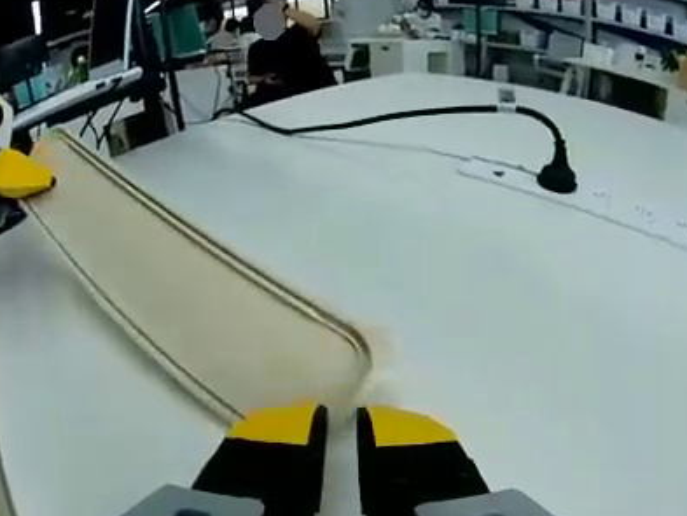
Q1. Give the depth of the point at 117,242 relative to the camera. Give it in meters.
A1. Looks like 0.157 meters.

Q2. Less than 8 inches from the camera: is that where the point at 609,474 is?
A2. Yep

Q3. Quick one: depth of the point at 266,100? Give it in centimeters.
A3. Roughly 194.7 centimeters from the viewpoint.

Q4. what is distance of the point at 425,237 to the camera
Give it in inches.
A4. Depth: 9.0 inches.

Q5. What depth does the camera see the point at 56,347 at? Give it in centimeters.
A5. 16.1 centimeters, roughly.

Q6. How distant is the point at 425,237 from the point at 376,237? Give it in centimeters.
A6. Approximately 3.1 centimeters.

